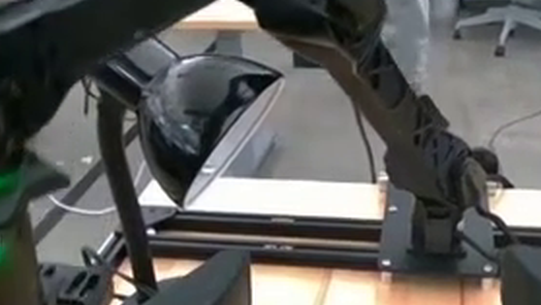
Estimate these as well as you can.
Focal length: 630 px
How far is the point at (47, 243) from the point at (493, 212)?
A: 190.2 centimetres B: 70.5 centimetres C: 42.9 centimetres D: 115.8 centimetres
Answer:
A: 190.2 centimetres
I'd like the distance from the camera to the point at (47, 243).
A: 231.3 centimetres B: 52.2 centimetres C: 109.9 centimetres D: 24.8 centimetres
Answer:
A: 231.3 centimetres
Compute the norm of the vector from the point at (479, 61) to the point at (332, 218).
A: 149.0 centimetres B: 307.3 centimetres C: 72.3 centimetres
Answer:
B: 307.3 centimetres
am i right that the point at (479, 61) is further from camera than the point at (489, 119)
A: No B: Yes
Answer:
B: Yes
